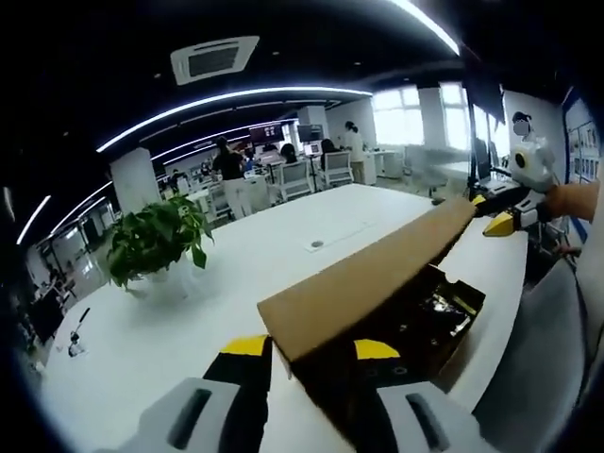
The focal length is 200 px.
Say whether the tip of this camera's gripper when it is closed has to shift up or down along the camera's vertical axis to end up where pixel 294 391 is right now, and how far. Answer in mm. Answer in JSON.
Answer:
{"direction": "down", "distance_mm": 175}

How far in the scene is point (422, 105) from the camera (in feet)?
10.32

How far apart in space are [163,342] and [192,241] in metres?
0.29

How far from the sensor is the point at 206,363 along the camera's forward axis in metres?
0.30

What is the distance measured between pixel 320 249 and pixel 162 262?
0.46 metres

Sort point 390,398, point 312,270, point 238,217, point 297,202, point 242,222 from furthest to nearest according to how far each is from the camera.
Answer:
point 238,217, point 297,202, point 242,222, point 312,270, point 390,398

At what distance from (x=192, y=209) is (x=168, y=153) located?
245.91 inches

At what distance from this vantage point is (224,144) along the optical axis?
2.32 metres

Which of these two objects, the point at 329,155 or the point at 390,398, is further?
the point at 329,155

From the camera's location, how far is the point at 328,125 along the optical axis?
5643mm

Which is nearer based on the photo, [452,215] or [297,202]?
[452,215]

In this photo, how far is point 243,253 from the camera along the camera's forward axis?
27.10 inches

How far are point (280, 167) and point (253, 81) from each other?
2279 millimetres

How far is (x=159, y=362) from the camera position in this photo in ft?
0.96

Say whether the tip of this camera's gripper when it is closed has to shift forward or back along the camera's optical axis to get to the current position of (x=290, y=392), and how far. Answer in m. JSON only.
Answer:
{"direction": "forward", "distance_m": 0.125}

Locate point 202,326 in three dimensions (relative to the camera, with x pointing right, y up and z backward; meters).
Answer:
(-0.260, -0.190, -0.397)

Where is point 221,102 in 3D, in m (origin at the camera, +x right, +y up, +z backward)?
(-2.099, 3.358, -3.373)

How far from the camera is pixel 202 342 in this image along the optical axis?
1.160 feet

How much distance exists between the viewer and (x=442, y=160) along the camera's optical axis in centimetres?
334.6

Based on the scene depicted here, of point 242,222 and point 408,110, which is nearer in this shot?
point 242,222

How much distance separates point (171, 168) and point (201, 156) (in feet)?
3.47

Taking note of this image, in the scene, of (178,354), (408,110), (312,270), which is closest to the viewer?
(178,354)

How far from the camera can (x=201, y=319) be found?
416 mm

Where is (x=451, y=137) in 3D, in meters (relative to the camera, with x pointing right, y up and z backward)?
(2.992, 2.332, -2.976)

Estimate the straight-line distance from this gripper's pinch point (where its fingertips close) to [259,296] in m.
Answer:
0.38

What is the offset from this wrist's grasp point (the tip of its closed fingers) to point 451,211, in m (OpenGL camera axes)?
(0.177, 0.094, -0.076)
